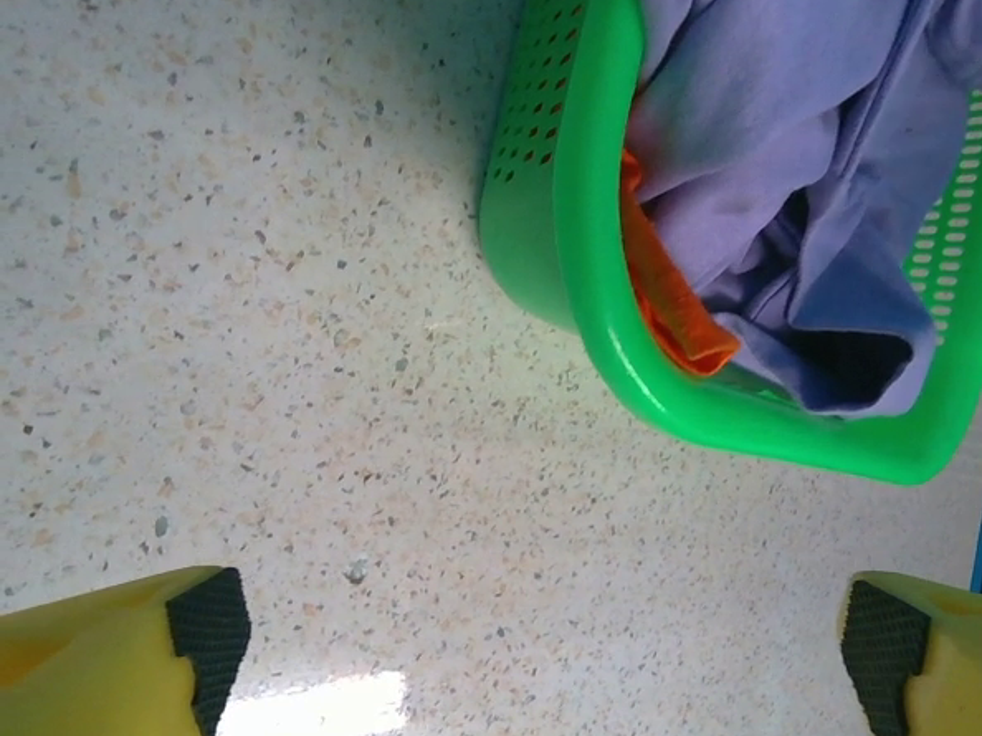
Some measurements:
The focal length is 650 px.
### Question for the scene: gripper goes 5 in ahead in its facing direction — is the basket seen at (579,217) still beyond it? (yes/no)
no

